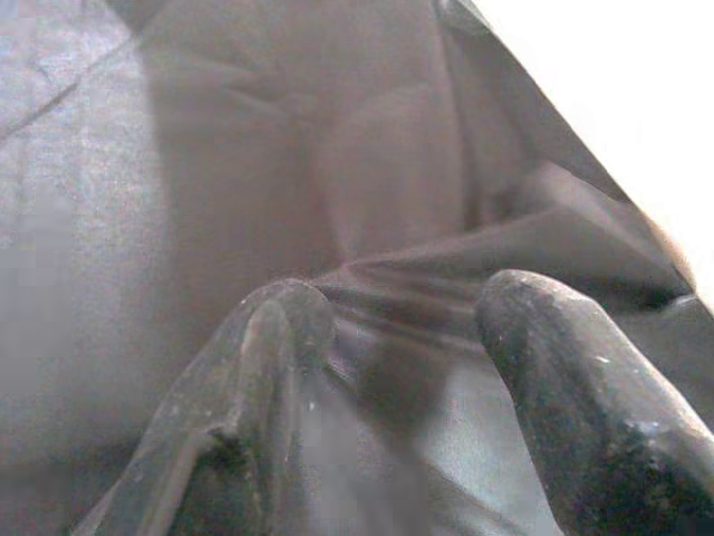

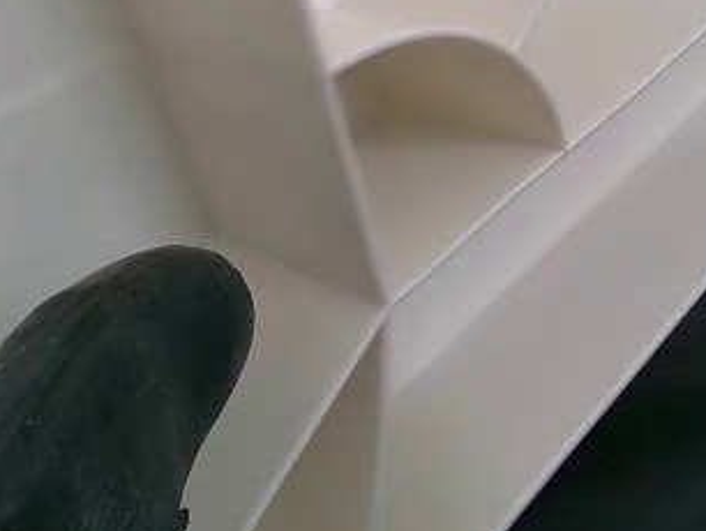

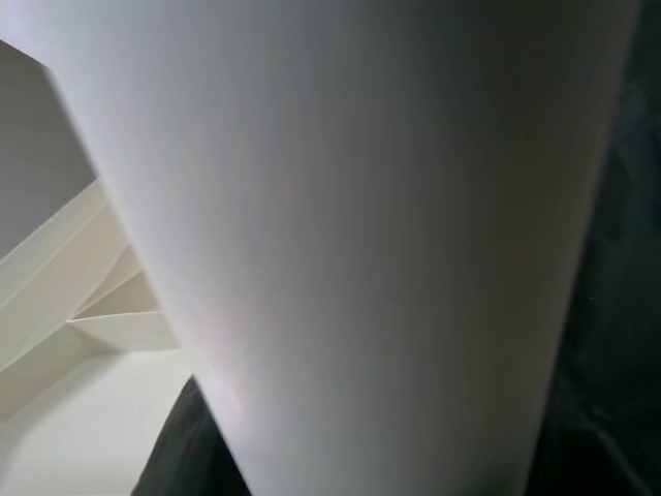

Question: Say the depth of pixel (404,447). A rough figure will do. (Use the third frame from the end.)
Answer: Approximately 110 millimetres

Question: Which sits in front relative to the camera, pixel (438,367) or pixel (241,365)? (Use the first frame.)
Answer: Pixel (241,365)

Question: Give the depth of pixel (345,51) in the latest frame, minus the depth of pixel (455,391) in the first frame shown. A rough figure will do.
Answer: -63 millimetres

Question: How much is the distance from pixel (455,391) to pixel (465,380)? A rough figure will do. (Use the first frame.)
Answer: Approximately 4 millimetres

